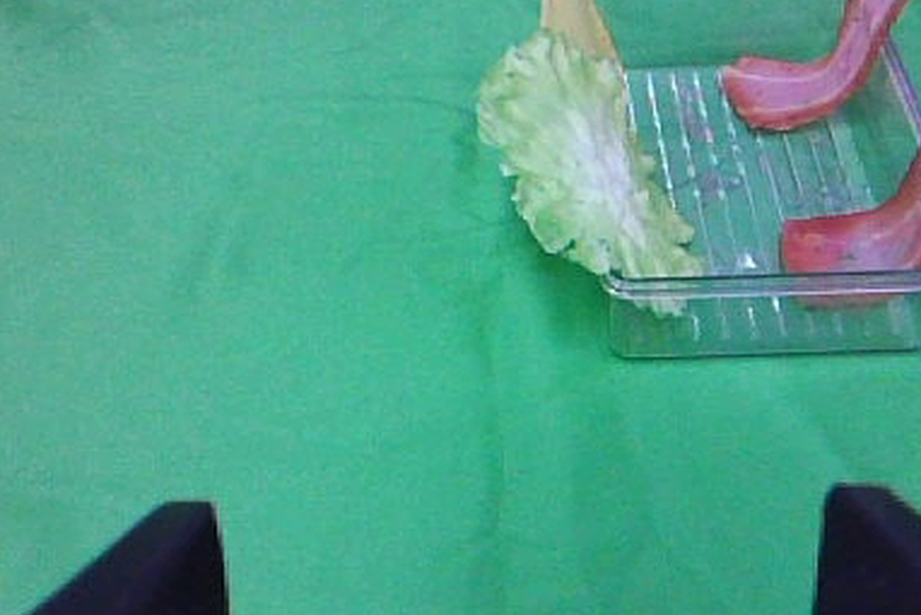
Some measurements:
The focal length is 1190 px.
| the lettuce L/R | right |
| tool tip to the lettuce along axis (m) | 0.305 |
